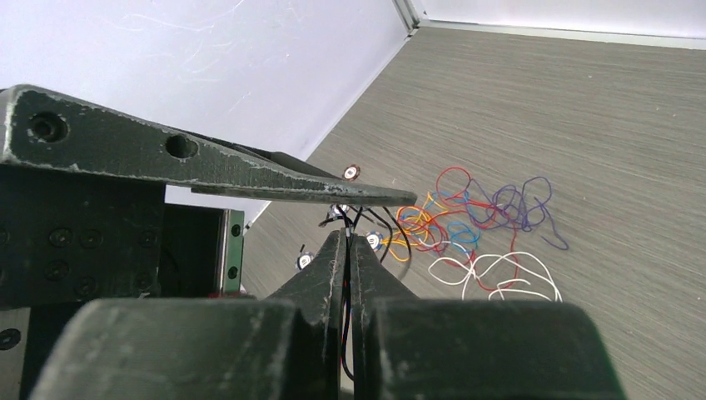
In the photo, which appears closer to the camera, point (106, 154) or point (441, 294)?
point (106, 154)

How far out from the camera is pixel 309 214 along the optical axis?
0.718 metres

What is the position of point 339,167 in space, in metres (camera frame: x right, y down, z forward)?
(-0.032, -0.069, 0.743)

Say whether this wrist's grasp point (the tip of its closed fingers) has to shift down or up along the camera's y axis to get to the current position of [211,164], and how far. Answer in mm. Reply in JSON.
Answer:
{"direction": "up", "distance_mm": 29}

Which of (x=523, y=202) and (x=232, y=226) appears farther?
(x=523, y=202)

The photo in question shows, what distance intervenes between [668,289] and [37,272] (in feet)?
1.658

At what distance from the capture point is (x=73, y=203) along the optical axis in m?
0.109

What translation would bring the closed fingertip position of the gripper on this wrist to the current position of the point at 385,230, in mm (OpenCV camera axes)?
(53, 32, 453)

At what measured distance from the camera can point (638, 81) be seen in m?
0.506

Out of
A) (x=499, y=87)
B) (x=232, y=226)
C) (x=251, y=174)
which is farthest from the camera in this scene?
(x=499, y=87)

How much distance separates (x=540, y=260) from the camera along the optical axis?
1.485ft

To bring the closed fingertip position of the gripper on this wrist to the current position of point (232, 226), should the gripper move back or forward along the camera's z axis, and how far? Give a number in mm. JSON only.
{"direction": "forward", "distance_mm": 21}

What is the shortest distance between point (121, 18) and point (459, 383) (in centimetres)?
74.2

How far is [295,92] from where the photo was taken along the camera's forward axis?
81.4cm

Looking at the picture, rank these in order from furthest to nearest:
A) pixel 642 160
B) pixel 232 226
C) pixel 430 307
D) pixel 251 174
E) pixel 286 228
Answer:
pixel 286 228 → pixel 642 160 → pixel 232 226 → pixel 251 174 → pixel 430 307

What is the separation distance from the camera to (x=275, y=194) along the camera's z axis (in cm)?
12.4

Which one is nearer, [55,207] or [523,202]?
[55,207]

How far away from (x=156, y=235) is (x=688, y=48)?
0.684m

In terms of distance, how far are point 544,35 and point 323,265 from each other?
0.713m

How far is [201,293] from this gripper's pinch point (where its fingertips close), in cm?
7.2

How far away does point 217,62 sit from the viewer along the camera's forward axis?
0.692 m

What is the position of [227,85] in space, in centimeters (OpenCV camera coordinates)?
(-25.6, -23.3, 72.1)

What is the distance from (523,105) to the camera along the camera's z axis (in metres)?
0.587

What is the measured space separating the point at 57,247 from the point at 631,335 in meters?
0.476

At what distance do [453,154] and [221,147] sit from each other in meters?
0.540

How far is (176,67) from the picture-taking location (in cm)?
65.4

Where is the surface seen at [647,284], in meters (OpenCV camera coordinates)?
(0.316, 0.090, 0.385)
